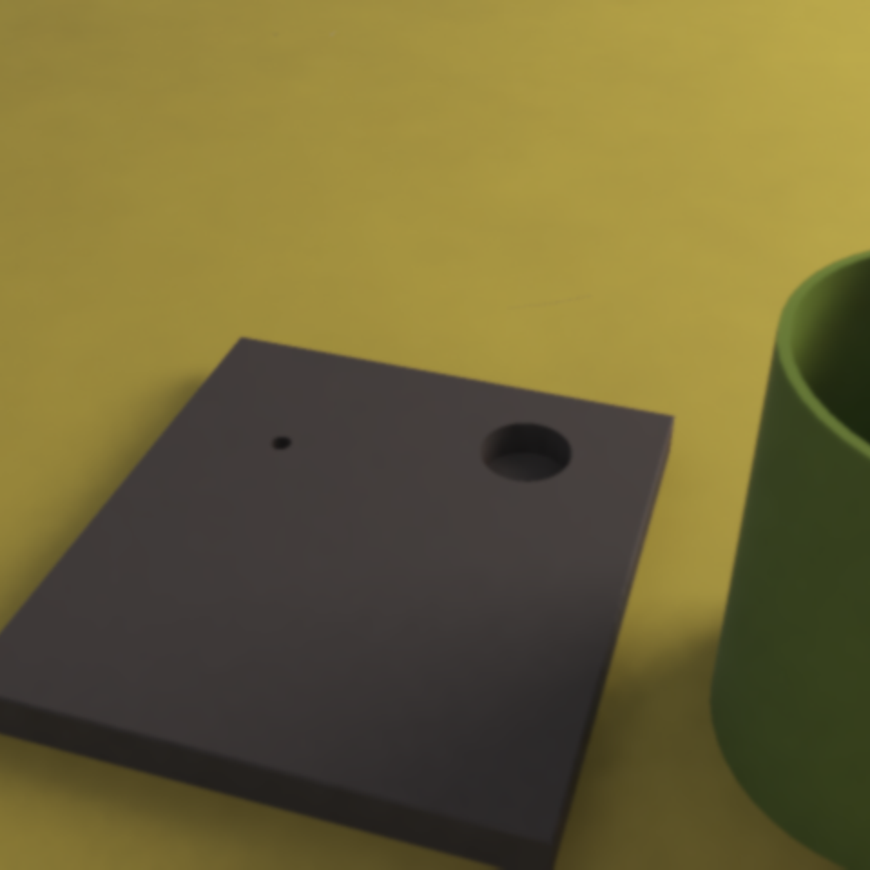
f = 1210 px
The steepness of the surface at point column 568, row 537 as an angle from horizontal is 0°.
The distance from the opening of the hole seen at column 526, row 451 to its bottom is 0.4 in.
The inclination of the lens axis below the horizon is 39°.
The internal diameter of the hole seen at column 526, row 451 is 0.9 in.
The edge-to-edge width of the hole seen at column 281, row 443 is 0.2 in.
